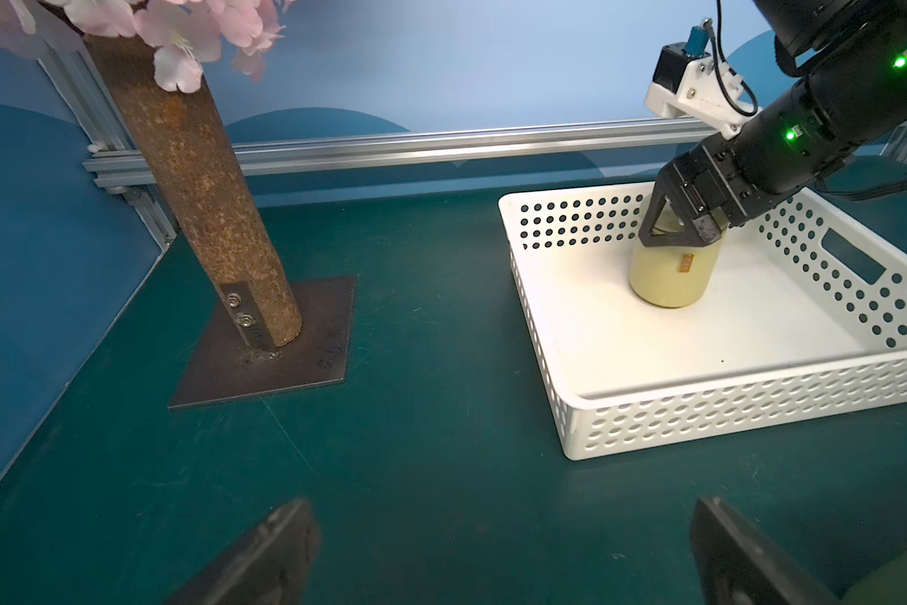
> Is the metal base plate at (229, 372) on the gripper's right or left side?
Left.
> Could you tell me how far to the left or right the white perforated basket at (798, 340) is from the fingers in centimetres?
27.4 cm to the right.
> distance camera the white perforated basket at (798, 340)
I need it in centimetres.
36.6 cm.
